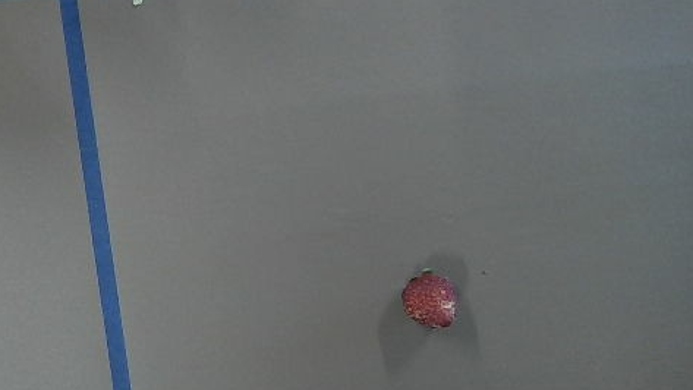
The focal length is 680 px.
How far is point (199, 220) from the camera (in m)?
0.394
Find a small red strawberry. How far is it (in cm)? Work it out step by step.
Pixel: (428, 298)
Endpoints: (406, 287), (455, 312)
Size in the image = √((455 − 406)² + (312 − 287)²) = 55 px
Physical size ≈ 3.0 cm
Depth = focal length × physical size / size in the image = 680 × 3.0 / 55 = 37.1 cm
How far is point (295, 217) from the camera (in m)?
0.400
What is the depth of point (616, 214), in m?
0.423
